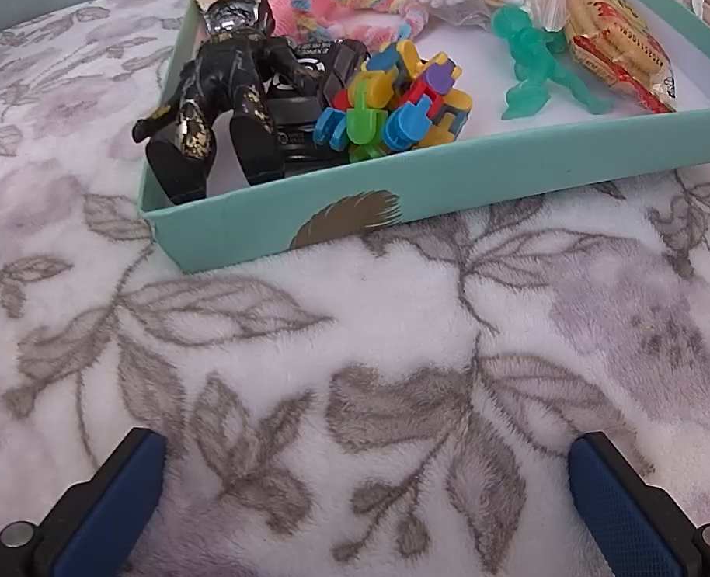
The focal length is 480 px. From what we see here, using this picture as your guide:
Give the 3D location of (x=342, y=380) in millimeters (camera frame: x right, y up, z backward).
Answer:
(-3, -23, -117)

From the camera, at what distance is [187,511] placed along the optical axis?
9.7 cm

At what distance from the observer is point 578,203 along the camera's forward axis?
15.6 centimetres

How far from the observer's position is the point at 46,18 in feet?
1.077

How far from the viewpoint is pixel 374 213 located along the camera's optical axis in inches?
5.29

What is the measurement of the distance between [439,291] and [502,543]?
0.230ft

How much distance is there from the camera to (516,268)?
13.8 centimetres

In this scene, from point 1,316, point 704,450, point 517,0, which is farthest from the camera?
point 517,0

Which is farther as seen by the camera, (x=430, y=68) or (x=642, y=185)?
(x=642, y=185)

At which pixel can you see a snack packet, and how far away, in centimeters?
(615, 39), 13.8 centimeters

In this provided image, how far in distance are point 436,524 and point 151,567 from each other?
65mm

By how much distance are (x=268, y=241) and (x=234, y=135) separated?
32 mm

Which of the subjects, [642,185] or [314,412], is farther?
[642,185]

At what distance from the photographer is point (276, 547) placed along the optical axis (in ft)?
0.303

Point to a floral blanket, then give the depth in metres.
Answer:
[277,353], 0.122 metres

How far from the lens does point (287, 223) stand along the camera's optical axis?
130 millimetres

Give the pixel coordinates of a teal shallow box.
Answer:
(510,186)

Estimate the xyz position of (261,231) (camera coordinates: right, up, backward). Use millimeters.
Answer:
(-26, 16, -131)

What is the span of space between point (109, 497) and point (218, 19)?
155mm

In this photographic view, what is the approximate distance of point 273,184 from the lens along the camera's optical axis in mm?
116
